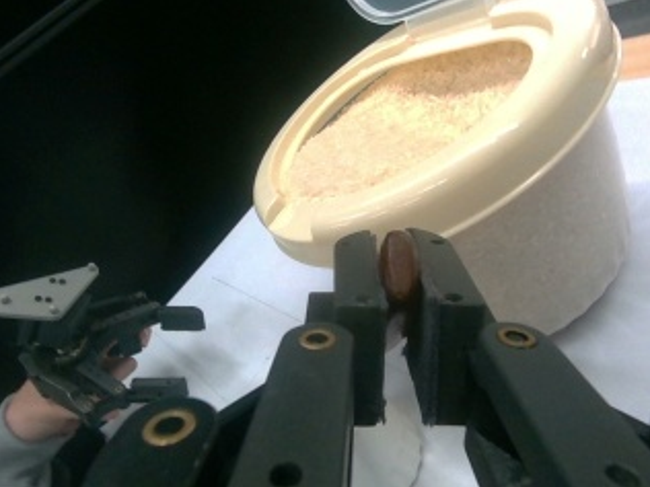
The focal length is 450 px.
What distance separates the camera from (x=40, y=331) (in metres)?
0.352

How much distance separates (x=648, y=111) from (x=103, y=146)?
110.6 cm

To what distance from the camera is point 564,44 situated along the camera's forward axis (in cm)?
17.4

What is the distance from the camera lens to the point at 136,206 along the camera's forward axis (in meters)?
1.167

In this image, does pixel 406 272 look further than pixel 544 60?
No

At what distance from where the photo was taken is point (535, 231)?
0.190m

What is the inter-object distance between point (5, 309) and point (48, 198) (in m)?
0.827

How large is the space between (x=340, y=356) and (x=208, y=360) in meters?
0.416

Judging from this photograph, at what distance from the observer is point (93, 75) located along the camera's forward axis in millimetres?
1063

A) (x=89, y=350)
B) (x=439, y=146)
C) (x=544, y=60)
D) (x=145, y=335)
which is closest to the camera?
(x=544, y=60)

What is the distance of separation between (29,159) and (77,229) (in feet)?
0.595

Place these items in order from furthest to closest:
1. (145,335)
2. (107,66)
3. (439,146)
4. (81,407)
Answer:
(107,66), (145,335), (81,407), (439,146)

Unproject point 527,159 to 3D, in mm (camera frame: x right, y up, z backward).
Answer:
(74, 31, -160)

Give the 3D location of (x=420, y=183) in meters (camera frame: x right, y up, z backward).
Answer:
(0.036, 0.023, -0.167)

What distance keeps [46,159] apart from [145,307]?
813 mm

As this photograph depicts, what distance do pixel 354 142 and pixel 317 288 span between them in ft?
0.643

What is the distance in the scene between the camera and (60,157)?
1051 mm

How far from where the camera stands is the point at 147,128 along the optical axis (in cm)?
115.1

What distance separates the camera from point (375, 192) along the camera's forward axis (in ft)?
0.579

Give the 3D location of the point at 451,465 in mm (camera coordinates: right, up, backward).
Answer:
(70, -123, -242)

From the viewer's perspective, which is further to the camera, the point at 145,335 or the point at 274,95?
the point at 274,95

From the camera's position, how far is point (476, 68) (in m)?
0.255
